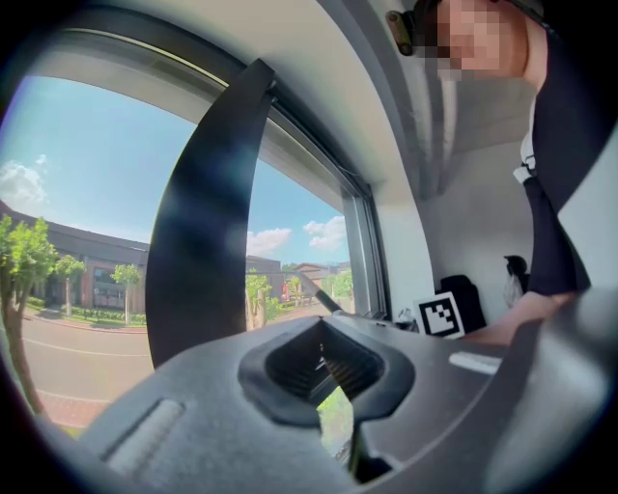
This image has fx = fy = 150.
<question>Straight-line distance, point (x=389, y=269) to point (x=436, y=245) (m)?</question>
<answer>Around 1.022 m.</answer>
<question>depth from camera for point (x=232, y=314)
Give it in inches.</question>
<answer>Maybe 6.0 in.</answer>
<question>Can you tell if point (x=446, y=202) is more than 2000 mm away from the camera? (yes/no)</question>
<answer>No.</answer>
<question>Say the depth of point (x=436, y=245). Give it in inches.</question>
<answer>50.9 in from the camera.</answer>
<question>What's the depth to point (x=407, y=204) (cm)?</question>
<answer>Approximately 75.7 cm.</answer>
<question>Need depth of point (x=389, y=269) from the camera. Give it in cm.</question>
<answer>Point (x=389, y=269) sits about 78.6 cm away.</answer>
